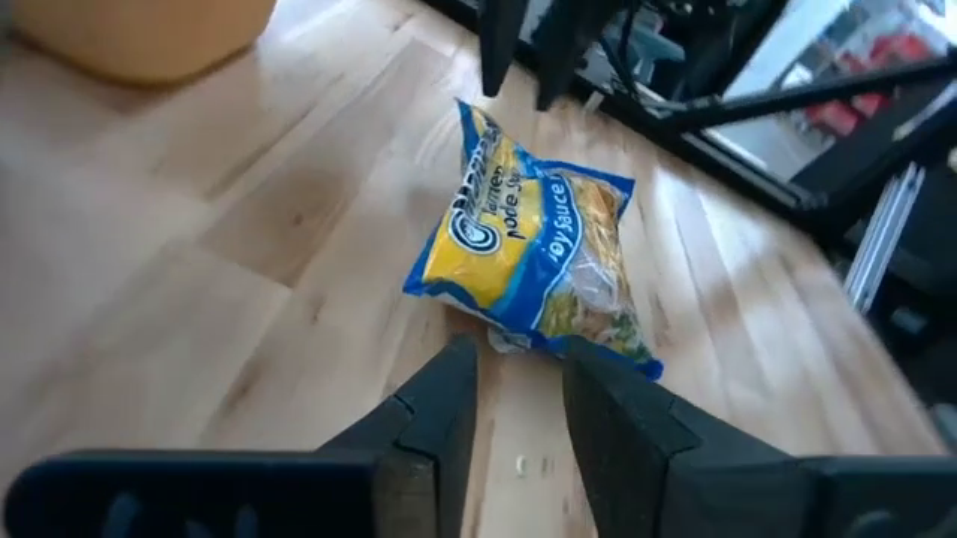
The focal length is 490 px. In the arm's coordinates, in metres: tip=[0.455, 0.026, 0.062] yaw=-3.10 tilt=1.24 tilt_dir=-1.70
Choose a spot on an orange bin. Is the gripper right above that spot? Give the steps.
Orange bin: pixel (144, 42)
Where the gripper would land: (415, 488)
Offset right in the picture ≈ -0.143 m
Offset up in the picture ≈ 0.136 m
Picture right, in the arm's axes = (cos(yaw), sin(yaw)) = (cos(-3.10), sin(-3.10)) = (-0.999, -0.042)
Picture up, in the arm's axes = (-sin(yaw), cos(yaw)) = (0.042, -0.999)
Move = offset right · picture right + offset up · picture up = -0.143 · (-0.999, -0.042) + 0.136 · (0.042, -0.999) = (0.149, -0.130) m
Target = tip + move = (0.455, 0.026) + (0.149, -0.130) = (0.604, -0.104) m
Distance to move = √(0.149² + (-0.130)²) = 0.198 m
Lined up (within 0.02 m)? 0.198 ≥ 0.02, so no
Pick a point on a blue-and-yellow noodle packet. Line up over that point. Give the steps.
Blue-and-yellow noodle packet: pixel (519, 262)
Where the gripper would land: (415, 488)
Offset right in the picture ≈ 0.019 m
Offset up in the picture ≈ 0.075 m
Picture right, in the arm's axes = (cos(yaw), sin(yaw)) = (cos(-3.10), sin(-3.10)) = (-0.999, -0.042)
Picture up, in the arm's axes = (-sin(yaw), cos(yaw)) = (0.042, -0.999)
Move = offset right · picture right + offset up · picture up = 0.019 · (-0.999, -0.042) + 0.075 · (0.042, -0.999) = (-0.016, -0.076) m
Target = tip + move = (0.455, 0.026) + (-0.016, -0.076) = (0.439, -0.050) m
Distance to move = √((-0.016)² + (-0.076)²) = 0.078 m
Lined up before moving (within 0.02 m)? 0.078 ≥ 0.02, so no
